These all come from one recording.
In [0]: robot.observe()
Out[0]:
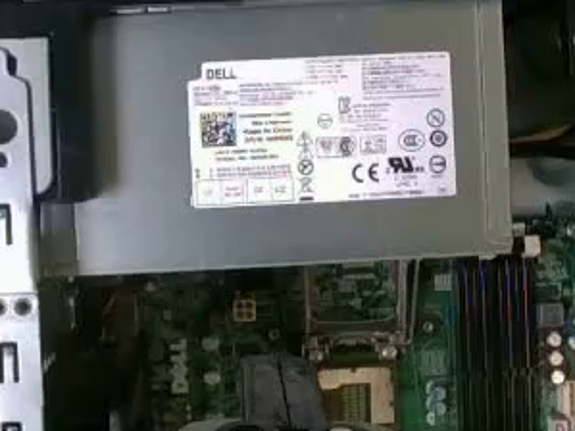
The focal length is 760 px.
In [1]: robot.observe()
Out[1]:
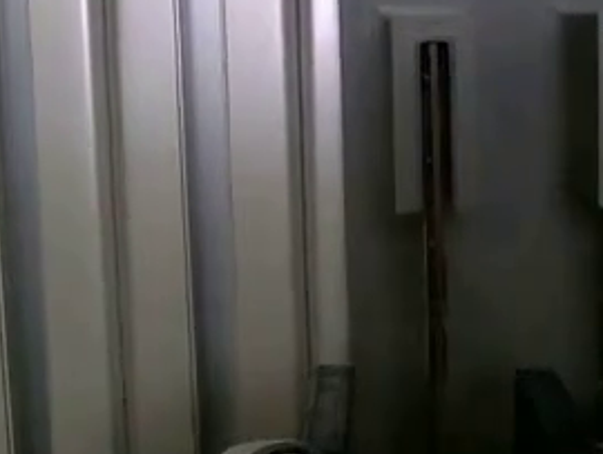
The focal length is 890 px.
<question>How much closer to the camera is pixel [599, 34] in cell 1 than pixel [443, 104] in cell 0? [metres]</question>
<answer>0.074 m</answer>
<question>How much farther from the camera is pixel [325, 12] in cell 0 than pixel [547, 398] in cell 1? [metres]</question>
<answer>0.080 m</answer>
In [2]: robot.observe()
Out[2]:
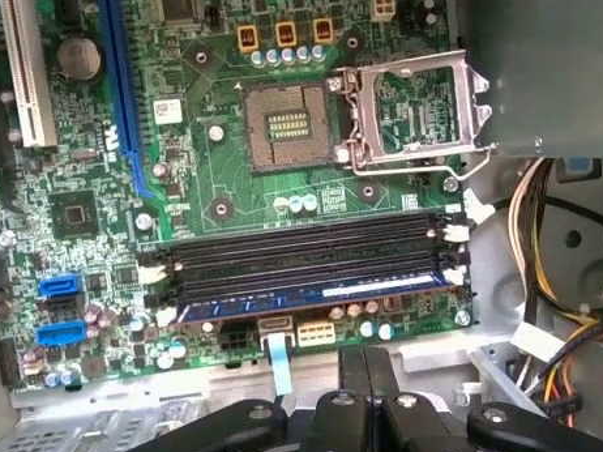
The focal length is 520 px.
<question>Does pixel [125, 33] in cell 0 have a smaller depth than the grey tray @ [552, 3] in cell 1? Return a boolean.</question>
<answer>False</answer>
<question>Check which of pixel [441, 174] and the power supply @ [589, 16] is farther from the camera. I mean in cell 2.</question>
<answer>Pixel [441, 174]</answer>
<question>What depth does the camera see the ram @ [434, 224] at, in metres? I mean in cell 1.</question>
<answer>0.170 m</answer>
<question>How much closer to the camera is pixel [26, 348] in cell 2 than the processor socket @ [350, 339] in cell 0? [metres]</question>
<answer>0.103 m</answer>
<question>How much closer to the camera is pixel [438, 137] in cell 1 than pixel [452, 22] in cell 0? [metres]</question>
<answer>0.063 m</answer>
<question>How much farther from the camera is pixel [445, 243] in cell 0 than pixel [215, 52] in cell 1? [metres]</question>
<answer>0.052 m</answer>
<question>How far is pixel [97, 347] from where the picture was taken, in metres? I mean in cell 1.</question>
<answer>0.194 m</answer>
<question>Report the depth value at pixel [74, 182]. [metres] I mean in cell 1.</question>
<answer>0.187 m</answer>
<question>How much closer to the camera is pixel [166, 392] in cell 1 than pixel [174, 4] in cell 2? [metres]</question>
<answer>0.053 m</answer>
